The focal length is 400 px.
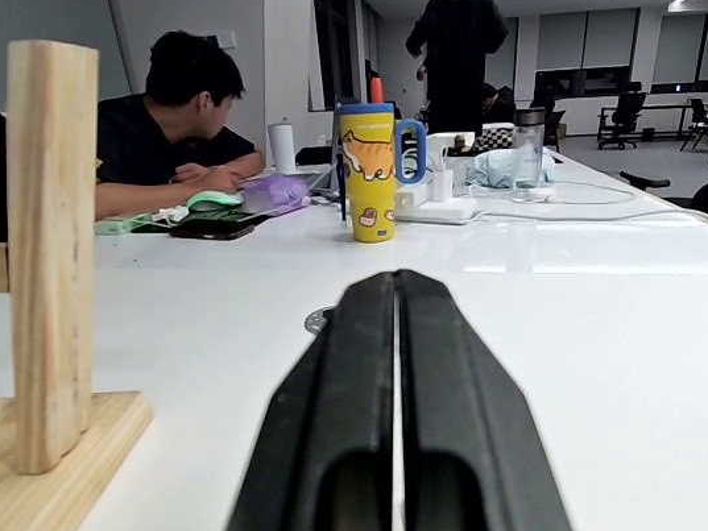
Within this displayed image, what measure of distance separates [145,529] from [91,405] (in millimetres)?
100

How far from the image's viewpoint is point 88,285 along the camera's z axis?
229 millimetres

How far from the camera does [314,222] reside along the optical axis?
801mm

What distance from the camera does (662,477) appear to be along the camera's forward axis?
0.203 metres

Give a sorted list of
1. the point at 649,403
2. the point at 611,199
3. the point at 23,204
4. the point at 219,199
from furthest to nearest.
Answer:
the point at 219,199 > the point at 611,199 > the point at 649,403 > the point at 23,204

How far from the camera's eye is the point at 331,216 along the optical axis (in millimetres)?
827

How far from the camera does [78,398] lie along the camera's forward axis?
23.7 cm

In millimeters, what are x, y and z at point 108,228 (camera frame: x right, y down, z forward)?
(-469, -71, 809)

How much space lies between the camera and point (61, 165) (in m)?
0.196

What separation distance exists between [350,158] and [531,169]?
460 millimetres

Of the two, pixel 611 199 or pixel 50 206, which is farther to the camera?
pixel 611 199

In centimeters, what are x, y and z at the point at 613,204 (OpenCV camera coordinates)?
(49.6, -11.6, 73.3)

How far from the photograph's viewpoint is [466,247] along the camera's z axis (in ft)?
1.919

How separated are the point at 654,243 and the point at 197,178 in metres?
1.097

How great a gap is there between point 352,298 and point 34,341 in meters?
0.204

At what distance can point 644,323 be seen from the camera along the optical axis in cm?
34.4

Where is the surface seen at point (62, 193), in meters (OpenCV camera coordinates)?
(-0.137, -0.034, 0.200)

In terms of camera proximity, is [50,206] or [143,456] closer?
[50,206]

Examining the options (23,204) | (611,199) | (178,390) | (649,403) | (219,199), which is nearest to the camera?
(23,204)

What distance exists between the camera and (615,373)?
28.5 cm

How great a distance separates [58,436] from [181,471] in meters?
0.066

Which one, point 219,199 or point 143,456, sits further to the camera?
point 219,199

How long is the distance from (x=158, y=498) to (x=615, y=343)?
34.3cm
